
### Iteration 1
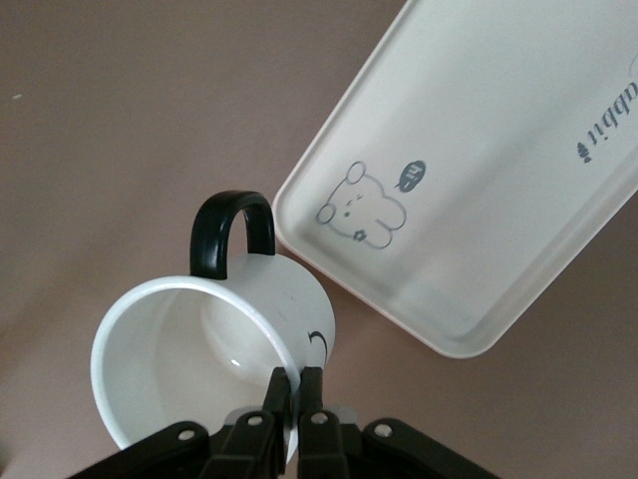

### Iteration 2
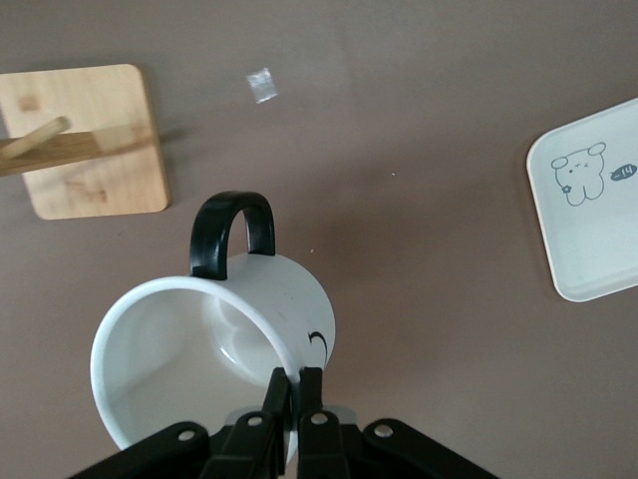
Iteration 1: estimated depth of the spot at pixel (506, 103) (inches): 11.4

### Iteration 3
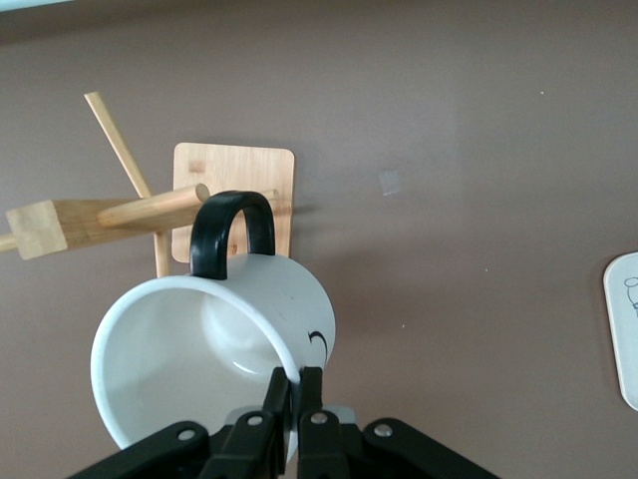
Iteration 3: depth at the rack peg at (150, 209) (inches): 8.4
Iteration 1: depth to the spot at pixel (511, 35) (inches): 11.0
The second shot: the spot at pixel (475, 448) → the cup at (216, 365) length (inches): 20.3
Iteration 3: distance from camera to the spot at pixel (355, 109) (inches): 19.3
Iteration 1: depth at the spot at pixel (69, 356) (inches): 14.7
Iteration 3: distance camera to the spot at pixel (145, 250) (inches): 21.1
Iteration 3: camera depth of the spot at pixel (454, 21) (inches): 18.5
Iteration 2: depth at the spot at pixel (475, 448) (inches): 22.5
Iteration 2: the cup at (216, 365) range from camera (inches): 8.5
